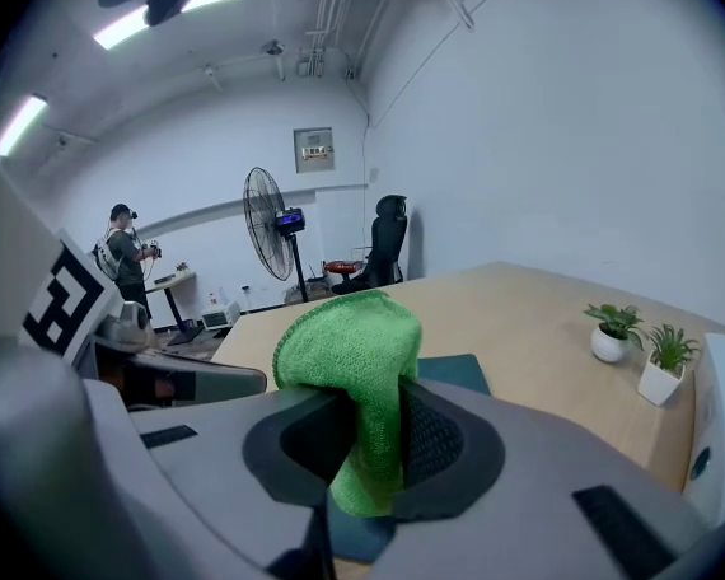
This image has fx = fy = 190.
Query: Point 546,380 is how far from the camera? [inches] Number only.
Result: 6.6
Query: Is the camera closer to point 272,378 than to point 263,332? Answer yes or no.
Result: Yes
Query: closer to camera: point 364,185 or point 557,302?
Result: point 557,302
Query: does point 296,191 sit further than 33 inches away from the lens
Answer yes or no.
Result: Yes
